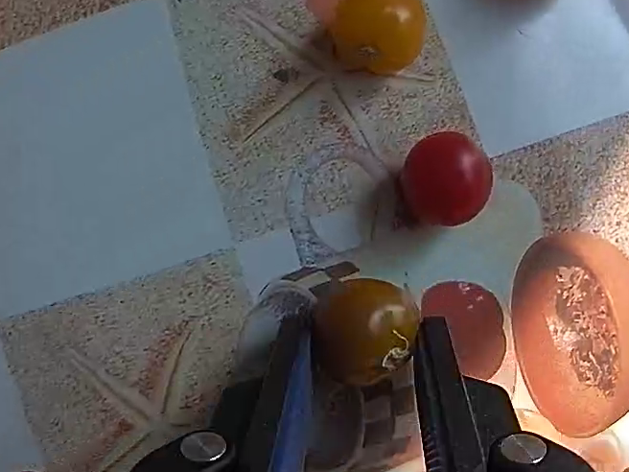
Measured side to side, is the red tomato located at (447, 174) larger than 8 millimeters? yes
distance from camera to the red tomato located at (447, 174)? 125 millimeters or so.
